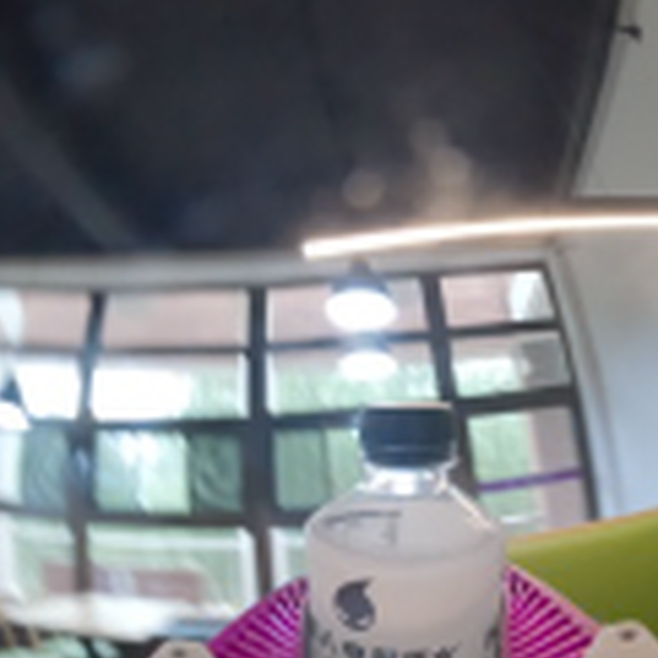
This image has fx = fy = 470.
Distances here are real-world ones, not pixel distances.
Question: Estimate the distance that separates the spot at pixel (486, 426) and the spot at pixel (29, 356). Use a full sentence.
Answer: The distance of the spot at pixel (486, 426) from the spot at pixel (29, 356) is about 3.60 metres.

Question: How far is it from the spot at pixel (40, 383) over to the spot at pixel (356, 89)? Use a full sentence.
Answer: The spot at pixel (40, 383) and the spot at pixel (356, 89) are 3.08 metres apart.

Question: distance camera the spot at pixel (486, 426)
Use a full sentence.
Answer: From where the picture was taken, the spot at pixel (486, 426) is about 3.10 metres away.

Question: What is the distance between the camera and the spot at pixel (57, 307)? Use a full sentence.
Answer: From the look of it, the spot at pixel (57, 307) is 3.50 metres from the camera.

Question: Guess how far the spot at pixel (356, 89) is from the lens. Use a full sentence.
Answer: Along the camera's viewing axis, the spot at pixel (356, 89) is 2.37 metres out.

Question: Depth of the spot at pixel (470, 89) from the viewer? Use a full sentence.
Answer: The camera sees the spot at pixel (470, 89) at a depth of 2.34 metres.

